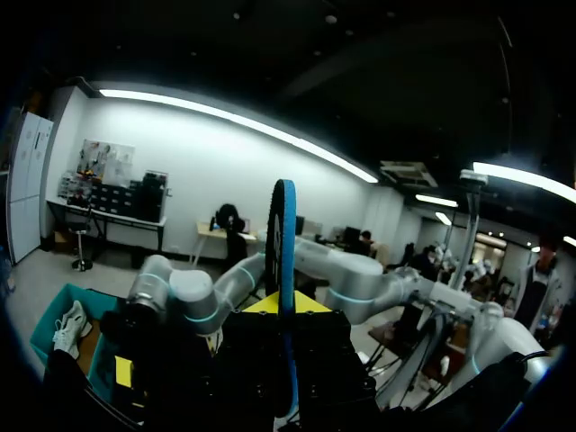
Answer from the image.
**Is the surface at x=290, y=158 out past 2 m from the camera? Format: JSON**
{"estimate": true}

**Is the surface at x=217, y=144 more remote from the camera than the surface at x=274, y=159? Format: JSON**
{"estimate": false}

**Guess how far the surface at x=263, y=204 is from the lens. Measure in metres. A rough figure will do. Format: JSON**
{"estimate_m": 3.4}

